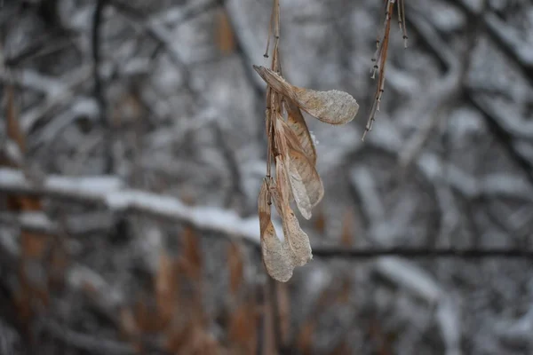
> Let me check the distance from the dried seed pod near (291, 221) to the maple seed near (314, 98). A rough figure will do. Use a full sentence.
distance from the dried seed pod near (291, 221) to the maple seed near (314, 98) is roughly 0.04 metres
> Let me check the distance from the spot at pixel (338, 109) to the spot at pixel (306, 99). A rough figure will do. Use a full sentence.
distance from the spot at pixel (338, 109) to the spot at pixel (306, 99) is roughly 0.01 metres
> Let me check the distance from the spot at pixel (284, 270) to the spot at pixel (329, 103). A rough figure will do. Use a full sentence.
distance from the spot at pixel (284, 270) to the spot at pixel (329, 103) is roughly 0.05 metres
